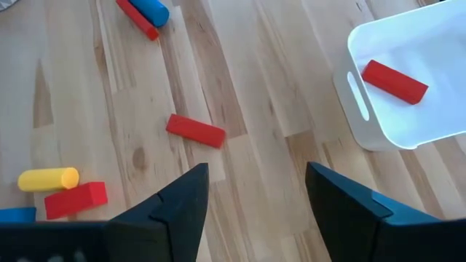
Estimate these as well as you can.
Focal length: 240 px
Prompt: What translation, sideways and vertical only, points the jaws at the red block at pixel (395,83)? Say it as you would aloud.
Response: One hundred ninety-three millimetres right and nine millimetres up

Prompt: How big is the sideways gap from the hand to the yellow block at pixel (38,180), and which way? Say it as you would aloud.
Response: Two hundred sixty-five millimetres left

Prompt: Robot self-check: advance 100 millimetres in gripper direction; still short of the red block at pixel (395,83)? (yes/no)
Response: Yes

